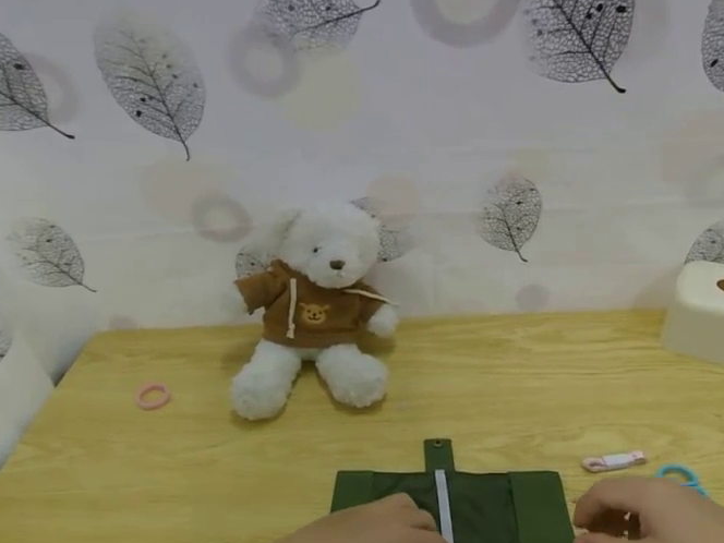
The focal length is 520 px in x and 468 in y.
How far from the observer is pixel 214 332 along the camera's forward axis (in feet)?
2.443

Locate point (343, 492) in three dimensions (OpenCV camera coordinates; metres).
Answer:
(-0.018, 0.244, 0.493)

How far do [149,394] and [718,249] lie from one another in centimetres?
73.9

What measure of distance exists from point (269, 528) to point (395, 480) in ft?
0.432

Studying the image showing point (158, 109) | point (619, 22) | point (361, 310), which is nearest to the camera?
point (619, 22)

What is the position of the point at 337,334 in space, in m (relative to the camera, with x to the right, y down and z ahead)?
(-0.031, 0.087, 0.632)

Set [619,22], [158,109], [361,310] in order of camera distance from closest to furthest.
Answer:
[619,22]
[158,109]
[361,310]

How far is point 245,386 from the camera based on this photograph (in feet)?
1.849

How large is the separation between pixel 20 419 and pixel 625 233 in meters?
0.770

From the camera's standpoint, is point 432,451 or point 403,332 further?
point 403,332

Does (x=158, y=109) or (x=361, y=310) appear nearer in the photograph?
(x=158, y=109)

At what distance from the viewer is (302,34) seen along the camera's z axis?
20.78 inches

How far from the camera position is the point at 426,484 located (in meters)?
0.494

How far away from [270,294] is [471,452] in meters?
0.300

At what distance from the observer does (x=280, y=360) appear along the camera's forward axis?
586 mm

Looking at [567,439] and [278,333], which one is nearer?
[567,439]

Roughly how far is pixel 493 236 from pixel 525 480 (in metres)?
0.324

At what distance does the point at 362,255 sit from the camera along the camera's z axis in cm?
60.3

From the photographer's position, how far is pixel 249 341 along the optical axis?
720 millimetres

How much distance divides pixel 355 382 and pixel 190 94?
0.381 m

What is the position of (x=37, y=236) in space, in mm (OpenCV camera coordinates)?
(-402, -46, 650)

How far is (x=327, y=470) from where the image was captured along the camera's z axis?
1.705ft

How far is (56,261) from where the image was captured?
67.6cm
